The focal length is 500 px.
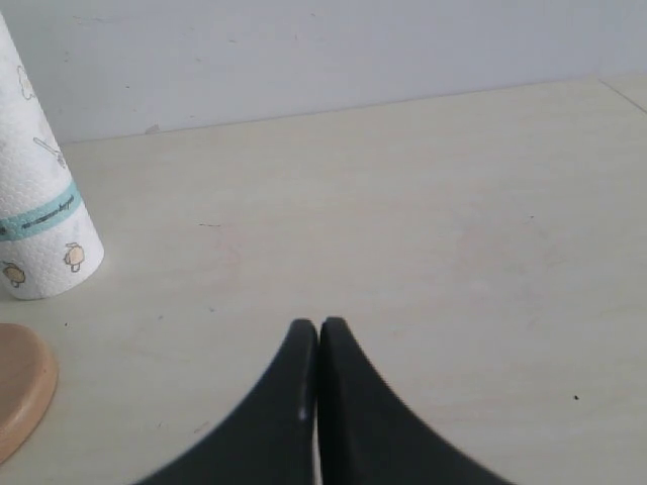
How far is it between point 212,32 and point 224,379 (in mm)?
438

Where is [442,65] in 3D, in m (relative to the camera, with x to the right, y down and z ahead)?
(0.154, -0.201, 0.642)

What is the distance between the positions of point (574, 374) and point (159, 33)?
55.9 centimetres

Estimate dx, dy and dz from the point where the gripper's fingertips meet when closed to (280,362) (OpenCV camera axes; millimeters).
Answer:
(-7, -6, -26)

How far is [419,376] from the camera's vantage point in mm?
311

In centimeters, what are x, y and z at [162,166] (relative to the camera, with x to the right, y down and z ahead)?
(-18.9, -6.6, 59.2)

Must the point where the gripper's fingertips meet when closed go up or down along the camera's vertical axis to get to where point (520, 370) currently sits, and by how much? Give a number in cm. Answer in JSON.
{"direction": "down", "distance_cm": 5.8}

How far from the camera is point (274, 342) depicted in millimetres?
347

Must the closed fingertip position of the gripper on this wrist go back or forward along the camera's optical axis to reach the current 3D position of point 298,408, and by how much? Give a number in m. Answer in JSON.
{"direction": "back", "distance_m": 0.042}

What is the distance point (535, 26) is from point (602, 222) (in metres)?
0.320

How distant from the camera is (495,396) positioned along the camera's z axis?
0.294 metres

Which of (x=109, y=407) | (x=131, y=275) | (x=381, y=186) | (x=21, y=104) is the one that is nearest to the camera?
(x=109, y=407)

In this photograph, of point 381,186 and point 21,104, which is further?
point 381,186

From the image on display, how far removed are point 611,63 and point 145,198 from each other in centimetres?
60.3

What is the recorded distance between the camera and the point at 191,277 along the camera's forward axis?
16.37 inches

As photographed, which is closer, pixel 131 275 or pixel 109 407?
pixel 109 407

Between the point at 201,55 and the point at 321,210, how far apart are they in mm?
285

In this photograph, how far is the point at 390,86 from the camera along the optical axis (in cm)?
65.5

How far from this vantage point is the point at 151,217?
50.0cm

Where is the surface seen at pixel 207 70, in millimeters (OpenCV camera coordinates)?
(-144, -192, 631)

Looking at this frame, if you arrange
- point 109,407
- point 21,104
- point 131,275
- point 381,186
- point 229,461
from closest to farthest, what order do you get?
point 229,461 → point 109,407 → point 21,104 → point 131,275 → point 381,186

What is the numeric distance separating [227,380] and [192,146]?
37.9 cm

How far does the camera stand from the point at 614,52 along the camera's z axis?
64.3 cm

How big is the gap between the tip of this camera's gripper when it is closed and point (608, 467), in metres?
0.218

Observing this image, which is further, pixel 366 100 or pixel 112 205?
pixel 366 100

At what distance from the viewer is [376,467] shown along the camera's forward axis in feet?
0.204

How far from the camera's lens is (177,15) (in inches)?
23.32
